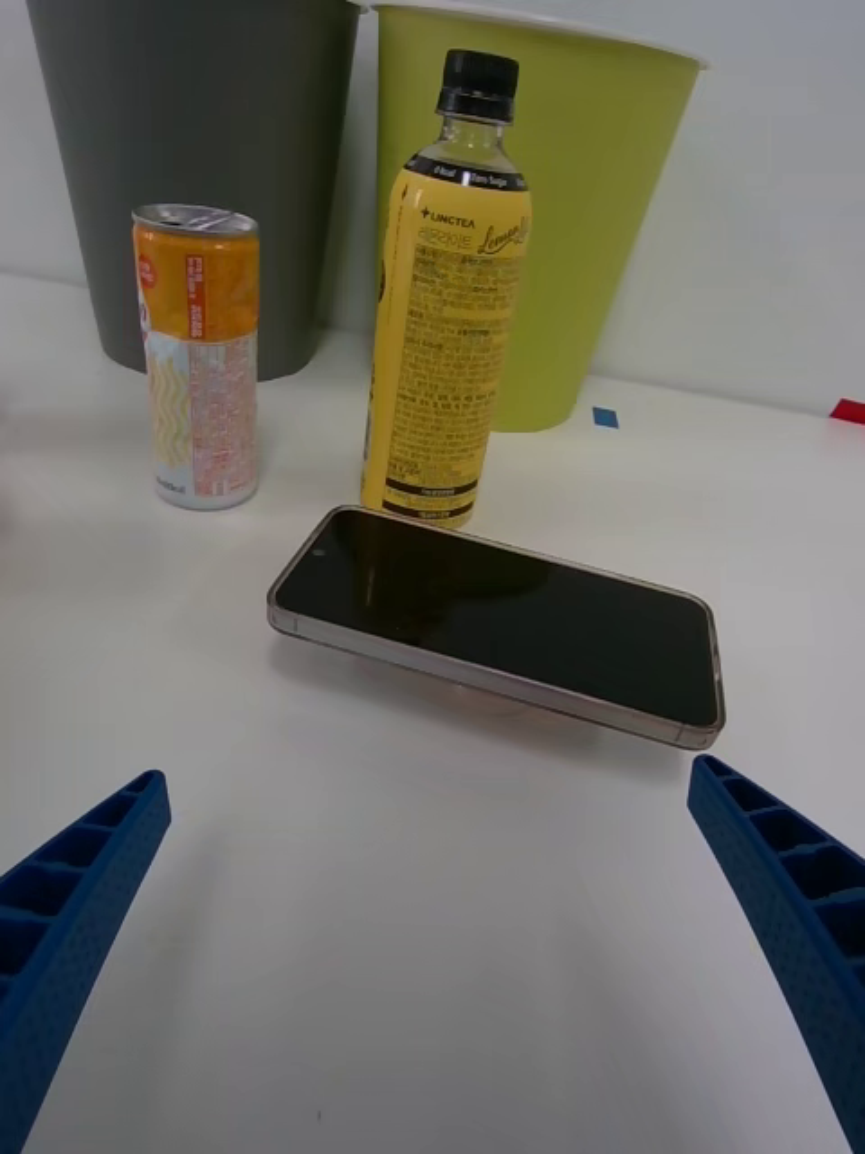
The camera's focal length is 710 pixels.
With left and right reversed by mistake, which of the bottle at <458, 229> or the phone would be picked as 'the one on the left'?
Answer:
the phone
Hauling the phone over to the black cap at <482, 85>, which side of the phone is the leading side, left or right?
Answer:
left
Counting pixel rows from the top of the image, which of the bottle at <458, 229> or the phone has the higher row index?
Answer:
the phone
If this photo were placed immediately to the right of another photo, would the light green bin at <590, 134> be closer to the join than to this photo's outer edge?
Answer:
no
